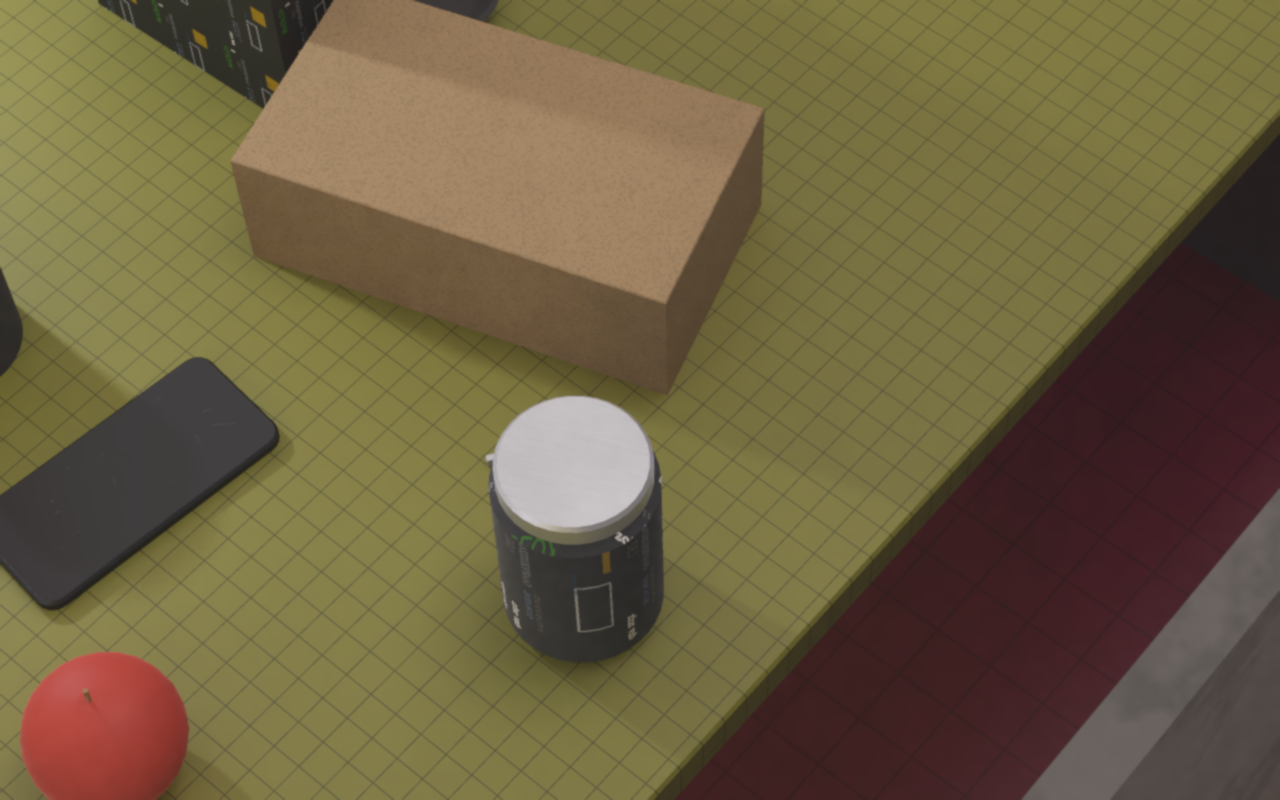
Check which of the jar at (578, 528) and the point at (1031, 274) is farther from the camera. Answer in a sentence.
The farther one is the point at (1031, 274).

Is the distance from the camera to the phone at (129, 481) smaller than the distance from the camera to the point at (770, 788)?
yes

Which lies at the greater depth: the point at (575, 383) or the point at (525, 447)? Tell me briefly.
Probably the point at (575, 383).

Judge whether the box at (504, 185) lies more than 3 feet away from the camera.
yes

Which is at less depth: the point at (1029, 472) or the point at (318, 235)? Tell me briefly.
The point at (318, 235), it seems.

